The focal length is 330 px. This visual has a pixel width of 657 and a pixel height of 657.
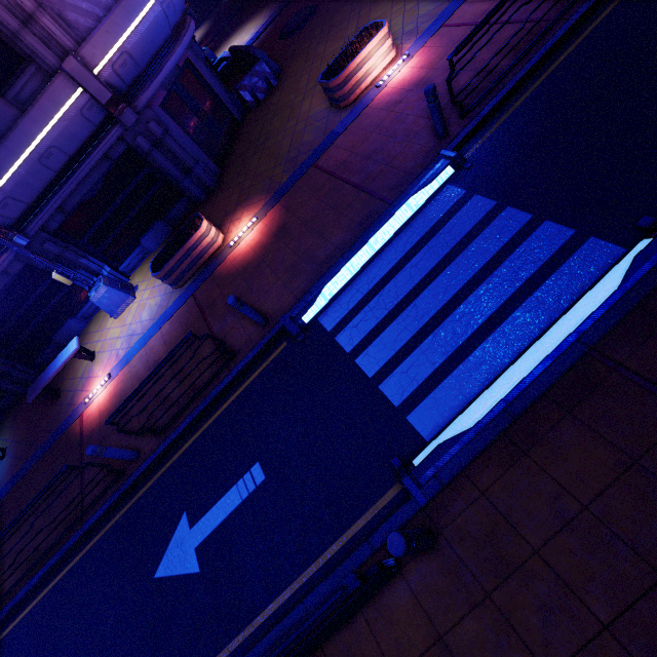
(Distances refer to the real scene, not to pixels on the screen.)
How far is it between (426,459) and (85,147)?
1186 cm

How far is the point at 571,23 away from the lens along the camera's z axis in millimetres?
6496

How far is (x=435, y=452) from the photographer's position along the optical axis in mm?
4418

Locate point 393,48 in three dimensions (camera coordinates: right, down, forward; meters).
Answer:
(1.82, -7.82, 9.18)

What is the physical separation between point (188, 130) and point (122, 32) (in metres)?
3.11

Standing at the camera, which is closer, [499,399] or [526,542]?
[526,542]

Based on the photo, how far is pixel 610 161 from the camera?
5102 mm

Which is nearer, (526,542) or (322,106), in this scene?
(526,542)

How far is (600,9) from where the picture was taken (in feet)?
21.4

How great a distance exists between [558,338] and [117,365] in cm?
1101

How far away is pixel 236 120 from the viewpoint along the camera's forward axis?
13422 millimetres

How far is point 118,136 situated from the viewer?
9.54 meters

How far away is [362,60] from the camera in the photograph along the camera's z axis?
8.94m

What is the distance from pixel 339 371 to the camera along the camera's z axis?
19.7ft

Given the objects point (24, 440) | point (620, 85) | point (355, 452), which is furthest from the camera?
point (24, 440)

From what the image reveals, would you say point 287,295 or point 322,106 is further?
point 322,106

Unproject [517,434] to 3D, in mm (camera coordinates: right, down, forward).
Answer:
(2327, 1305, 4035)

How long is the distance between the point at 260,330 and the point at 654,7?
373 inches

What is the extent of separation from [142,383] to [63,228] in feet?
26.1

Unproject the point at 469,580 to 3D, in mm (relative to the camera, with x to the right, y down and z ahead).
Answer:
(1582, 2825, 3682)

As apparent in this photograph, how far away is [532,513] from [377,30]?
11.4 meters

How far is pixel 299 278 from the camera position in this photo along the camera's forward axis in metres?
7.40

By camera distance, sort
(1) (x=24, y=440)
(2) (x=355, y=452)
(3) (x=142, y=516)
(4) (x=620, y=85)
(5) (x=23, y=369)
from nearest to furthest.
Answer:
(2) (x=355, y=452) → (4) (x=620, y=85) → (3) (x=142, y=516) → (1) (x=24, y=440) → (5) (x=23, y=369)
